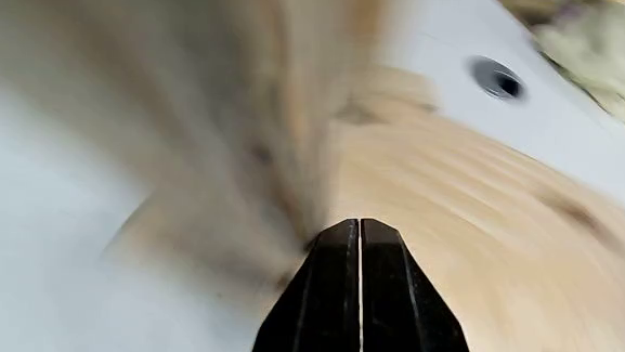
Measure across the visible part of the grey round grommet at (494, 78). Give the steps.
Actual size ≈ 5.9 cm
Edge pixels: (472, 67), (523, 93)
Size in the image = √((523 - 472)² + (93 - 67)²) = 57 px
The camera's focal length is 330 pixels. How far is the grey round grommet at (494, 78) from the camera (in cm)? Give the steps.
Distance from the camera = focal length × actual size / size in the image = 330 × 5.9 / 57 = 34.2 cm
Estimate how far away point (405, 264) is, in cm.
7.1
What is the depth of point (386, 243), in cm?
7.7
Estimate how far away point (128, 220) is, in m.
0.15
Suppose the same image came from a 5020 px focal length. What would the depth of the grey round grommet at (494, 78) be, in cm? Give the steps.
Distance from the camera = focal length × actual size / size in the image = 5020 × 5.9 / 57 = 519.6 cm
